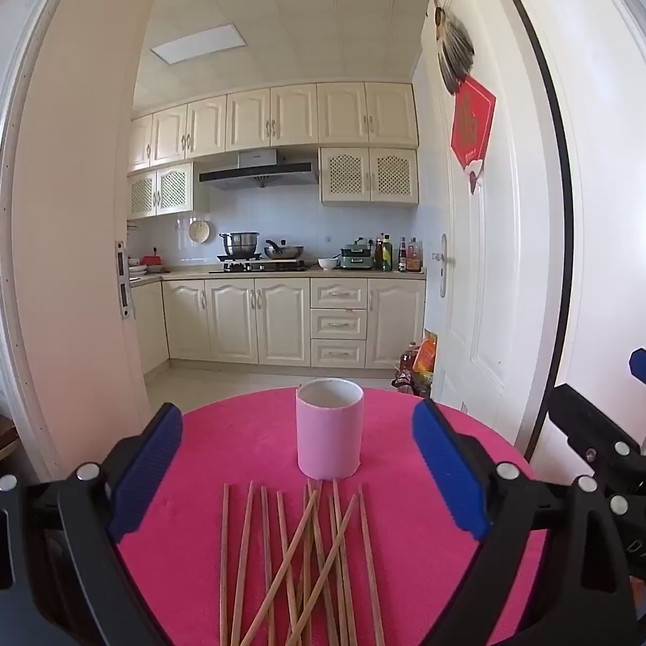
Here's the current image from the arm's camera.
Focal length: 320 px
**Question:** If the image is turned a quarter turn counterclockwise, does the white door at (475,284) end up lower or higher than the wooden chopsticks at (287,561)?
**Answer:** Higher

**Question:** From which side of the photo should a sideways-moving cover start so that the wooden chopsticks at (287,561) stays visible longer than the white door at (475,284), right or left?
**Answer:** Right

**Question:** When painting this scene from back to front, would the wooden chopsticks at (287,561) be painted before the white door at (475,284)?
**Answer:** No

